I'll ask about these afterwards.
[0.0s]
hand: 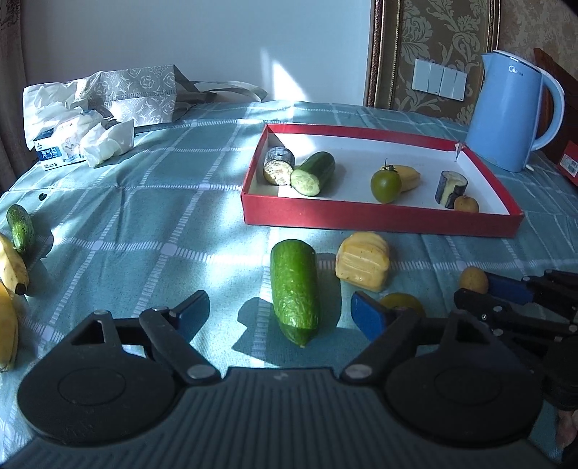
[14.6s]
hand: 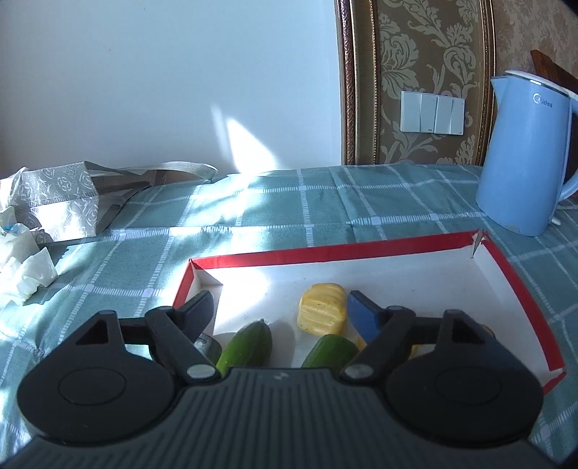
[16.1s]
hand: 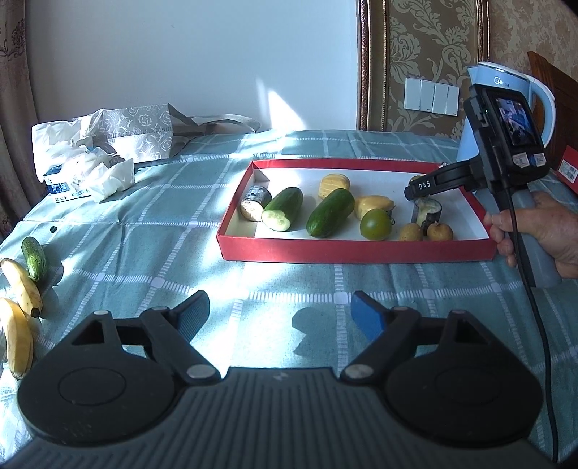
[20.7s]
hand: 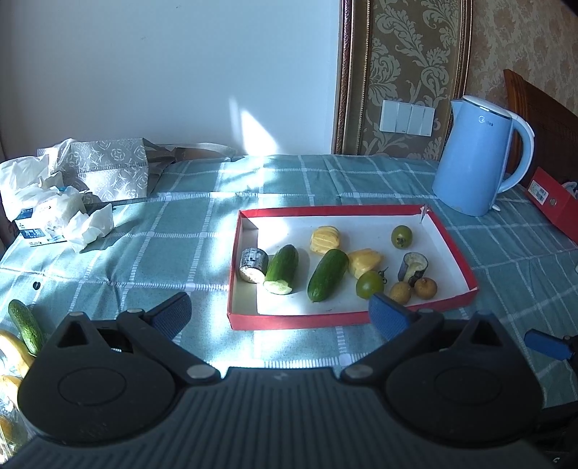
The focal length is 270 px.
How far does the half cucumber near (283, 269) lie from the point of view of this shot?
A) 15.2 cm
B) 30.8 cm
B
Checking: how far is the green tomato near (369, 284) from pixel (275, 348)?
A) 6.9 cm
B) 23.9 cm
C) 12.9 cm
C
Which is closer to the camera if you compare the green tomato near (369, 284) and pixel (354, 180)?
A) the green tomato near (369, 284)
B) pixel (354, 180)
A
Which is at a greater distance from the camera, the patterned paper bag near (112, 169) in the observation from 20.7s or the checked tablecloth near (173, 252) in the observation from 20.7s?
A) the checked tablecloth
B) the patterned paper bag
B
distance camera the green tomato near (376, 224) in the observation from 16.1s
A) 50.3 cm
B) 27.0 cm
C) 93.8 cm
B
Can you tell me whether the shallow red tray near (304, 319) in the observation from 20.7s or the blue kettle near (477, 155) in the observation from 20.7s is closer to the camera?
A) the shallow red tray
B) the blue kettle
A
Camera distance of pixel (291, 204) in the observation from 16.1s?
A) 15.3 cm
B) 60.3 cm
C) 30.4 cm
C
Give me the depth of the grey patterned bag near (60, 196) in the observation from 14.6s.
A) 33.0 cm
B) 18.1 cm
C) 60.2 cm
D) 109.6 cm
A
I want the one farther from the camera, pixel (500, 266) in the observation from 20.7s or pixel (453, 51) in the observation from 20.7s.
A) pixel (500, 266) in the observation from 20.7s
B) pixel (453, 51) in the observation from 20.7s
B
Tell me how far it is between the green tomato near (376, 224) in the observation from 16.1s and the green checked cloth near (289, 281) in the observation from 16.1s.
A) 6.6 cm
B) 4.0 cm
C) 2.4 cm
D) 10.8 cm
D
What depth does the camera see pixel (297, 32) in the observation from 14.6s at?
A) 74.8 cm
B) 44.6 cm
B
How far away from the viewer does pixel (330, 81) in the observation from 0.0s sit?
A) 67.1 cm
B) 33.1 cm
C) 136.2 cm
A
